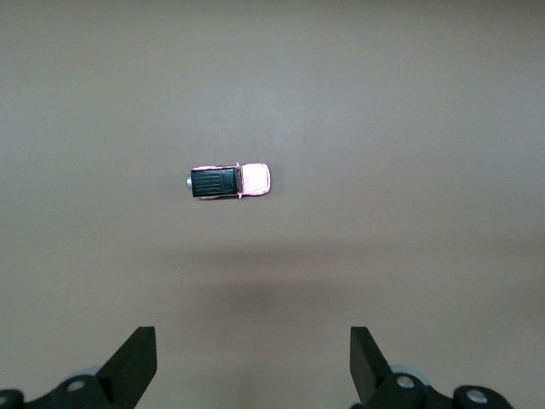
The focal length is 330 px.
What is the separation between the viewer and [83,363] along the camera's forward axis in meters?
0.595

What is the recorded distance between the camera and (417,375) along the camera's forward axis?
58.7 centimetres

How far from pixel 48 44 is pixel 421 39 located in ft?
1.999

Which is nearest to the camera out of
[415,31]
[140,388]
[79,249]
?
[140,388]

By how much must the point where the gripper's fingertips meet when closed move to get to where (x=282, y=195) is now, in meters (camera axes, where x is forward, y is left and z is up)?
(0.399, -0.022, 0.084)

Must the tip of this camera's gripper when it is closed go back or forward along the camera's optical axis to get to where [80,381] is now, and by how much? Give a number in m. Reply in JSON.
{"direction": "back", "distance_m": 0.061}

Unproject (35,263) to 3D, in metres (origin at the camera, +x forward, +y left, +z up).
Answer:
(0.576, 0.422, -0.098)

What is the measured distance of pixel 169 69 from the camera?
0.540m

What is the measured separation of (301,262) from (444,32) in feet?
1.461

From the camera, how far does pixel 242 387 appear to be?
0.600 metres

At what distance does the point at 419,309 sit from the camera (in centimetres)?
58.3

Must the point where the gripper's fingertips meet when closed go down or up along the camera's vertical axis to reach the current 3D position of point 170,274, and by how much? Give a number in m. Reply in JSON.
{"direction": "down", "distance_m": 0.054}

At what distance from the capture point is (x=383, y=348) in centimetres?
59.0

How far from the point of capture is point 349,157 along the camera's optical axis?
1.820 ft

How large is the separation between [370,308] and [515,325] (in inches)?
10.43

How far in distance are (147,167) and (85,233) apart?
0.529 feet

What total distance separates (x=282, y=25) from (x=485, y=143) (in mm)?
392

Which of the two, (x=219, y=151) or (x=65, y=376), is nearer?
(x=219, y=151)

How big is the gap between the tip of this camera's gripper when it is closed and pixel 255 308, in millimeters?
435

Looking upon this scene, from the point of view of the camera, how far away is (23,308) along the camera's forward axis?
1.917 ft

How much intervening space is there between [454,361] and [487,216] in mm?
269

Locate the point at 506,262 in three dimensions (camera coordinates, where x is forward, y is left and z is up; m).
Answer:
(0.574, -0.405, -0.094)

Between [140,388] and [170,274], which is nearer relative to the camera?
[140,388]

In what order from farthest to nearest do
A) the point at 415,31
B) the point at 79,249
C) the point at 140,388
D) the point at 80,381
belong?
1. the point at 79,249
2. the point at 415,31
3. the point at 140,388
4. the point at 80,381

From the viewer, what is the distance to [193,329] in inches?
23.14

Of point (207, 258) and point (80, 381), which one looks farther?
point (207, 258)

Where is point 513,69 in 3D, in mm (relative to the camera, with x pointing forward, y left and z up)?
(538, -391, 228)
